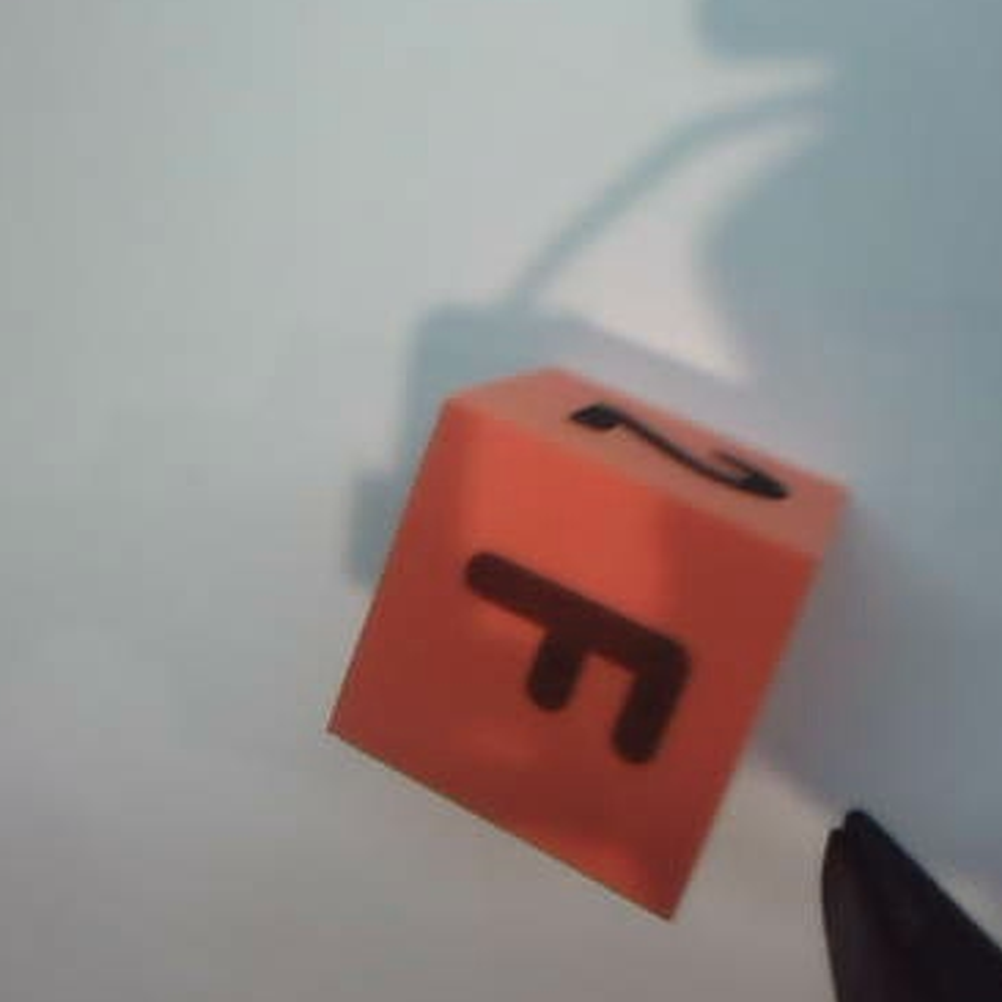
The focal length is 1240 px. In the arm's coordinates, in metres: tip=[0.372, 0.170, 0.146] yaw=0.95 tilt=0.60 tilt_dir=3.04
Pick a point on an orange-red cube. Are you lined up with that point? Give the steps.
Orange-red cube: at (586, 641)
Where the gripper would land if it went straight down: (583, 655)
Gap right in the picture ≈ 0.001 m
Gap up in the picture ≈ 0.002 m
Picture right, in the arm's axes = (cos(yaw), sin(yaw)) = (cos(0.95), sin(0.95)) = (0.582, 0.813)
Picture up, in the arm's axes = (-sin(yaw), cos(yaw)) = (-0.813, 0.582)
Move = gap right × picture right + gap up × picture up = 0.001 × (0.582, 0.813) + 0.002 × (-0.813, 0.582) = (-0.001, 0.002) m
Target = tip + move = (0.372, 0.170) + (-0.001, 0.002) = (0.371, 0.172) m
Distance to move = √((-0.001)² + 0.002²) = 0.002 m
Lined up (within 0.02 m)? 0.002 < 0.02, so yes
